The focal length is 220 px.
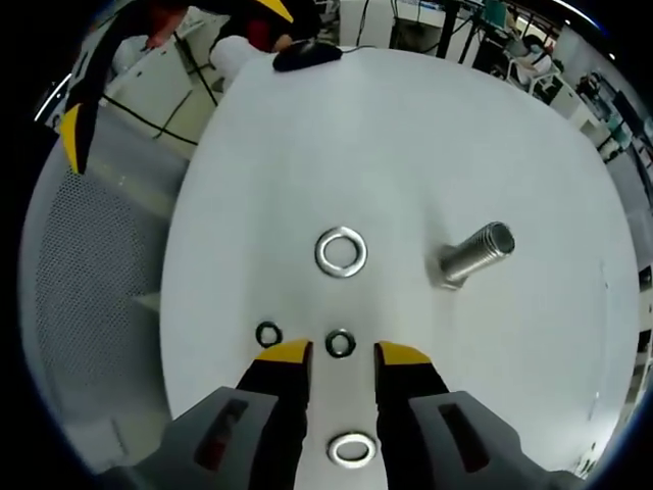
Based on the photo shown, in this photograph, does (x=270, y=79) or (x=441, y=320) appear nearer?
(x=441, y=320)

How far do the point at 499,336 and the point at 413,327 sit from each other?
78 mm

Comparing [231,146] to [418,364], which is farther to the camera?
[231,146]

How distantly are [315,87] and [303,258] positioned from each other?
0.217m

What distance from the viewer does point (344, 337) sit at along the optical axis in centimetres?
12.8

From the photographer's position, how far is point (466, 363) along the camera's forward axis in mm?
117

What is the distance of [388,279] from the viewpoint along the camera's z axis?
13.9 centimetres

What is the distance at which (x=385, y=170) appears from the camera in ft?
0.546

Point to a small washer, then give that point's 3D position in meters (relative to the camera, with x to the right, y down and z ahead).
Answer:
(339,344), at (0.003, 0.059, 0.127)

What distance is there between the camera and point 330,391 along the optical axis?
116 mm

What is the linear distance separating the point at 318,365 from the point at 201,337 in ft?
0.288

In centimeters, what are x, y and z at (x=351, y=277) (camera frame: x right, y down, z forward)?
(1.1, 1.8, 14.0)

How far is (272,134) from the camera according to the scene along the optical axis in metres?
0.184

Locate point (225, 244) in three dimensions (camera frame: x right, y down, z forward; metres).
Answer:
(-0.082, -0.004, 0.149)

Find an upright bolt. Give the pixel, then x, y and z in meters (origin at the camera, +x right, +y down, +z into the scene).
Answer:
(471, 256), at (0.070, 0.004, 0.094)

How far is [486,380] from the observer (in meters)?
0.111

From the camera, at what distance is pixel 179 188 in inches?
6.97

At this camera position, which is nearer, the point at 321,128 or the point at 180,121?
the point at 321,128

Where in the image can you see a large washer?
(342, 252)

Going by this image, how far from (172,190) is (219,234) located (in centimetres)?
9.3
